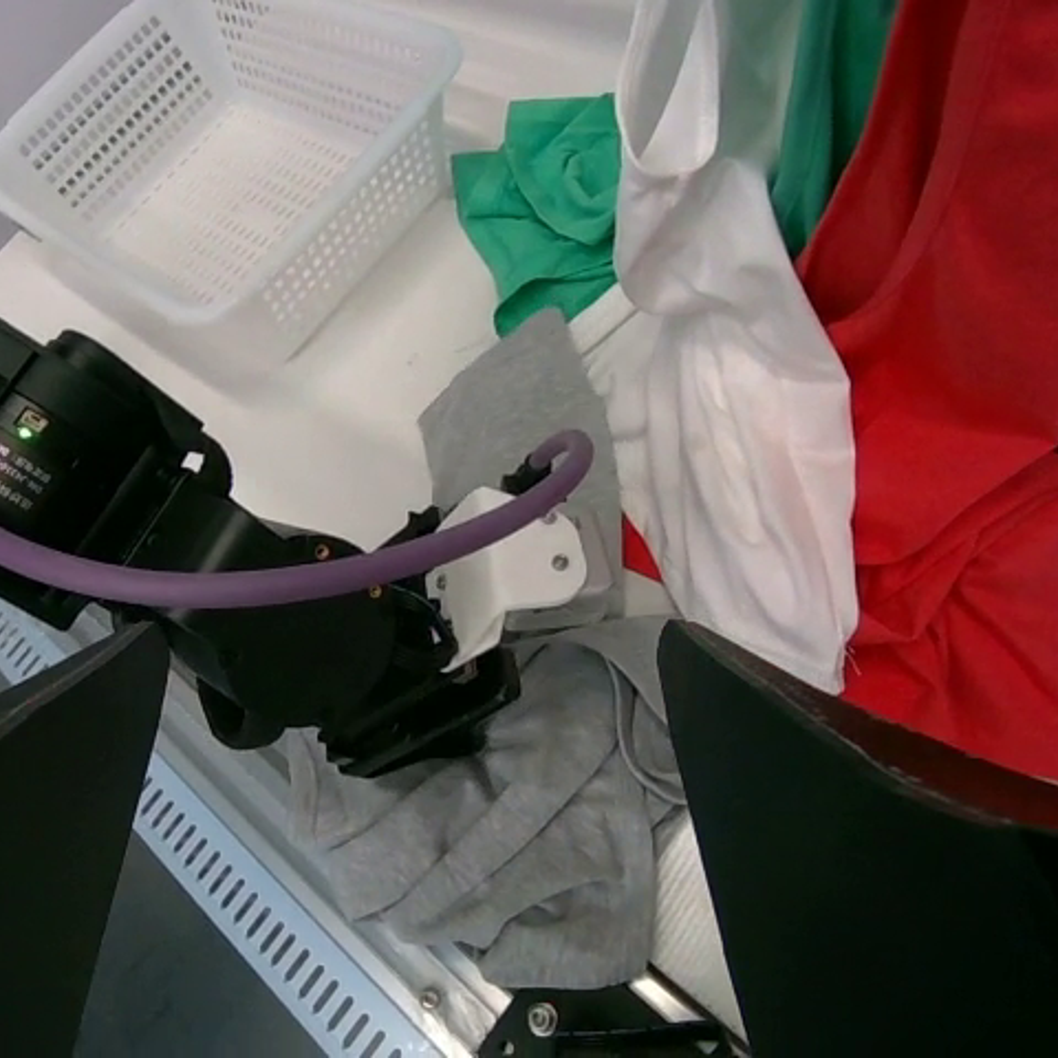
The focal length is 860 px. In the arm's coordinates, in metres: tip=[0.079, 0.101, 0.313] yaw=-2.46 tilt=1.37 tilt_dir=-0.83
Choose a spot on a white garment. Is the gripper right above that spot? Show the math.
White garment: at (719, 380)
Spot straight below the gripper: (611, 854)
Error right in the image: about 0.081 m
Error up in the image: about 0.202 m
Image right, in the arm's axes = (cos(yaw), sin(yaw)) = (cos(-2.46), sin(-2.46)) = (-0.777, -0.630)
Image up, in the arm's axes = (-sin(yaw), cos(yaw)) = (0.630, -0.777)
Move = error right * image right + error up * image up = 0.081 * (-0.777, -0.630) + 0.202 * (0.630, -0.777) = (0.064, -0.208) m
Target = tip + move = (0.079, 0.101) + (0.064, -0.208) = (0.143, -0.107) m
Distance to move = sqrt(0.064^2 + (-0.208)^2) = 0.218 m
Lined up (within 0.02 m)? 0.218 >= 0.02, so no
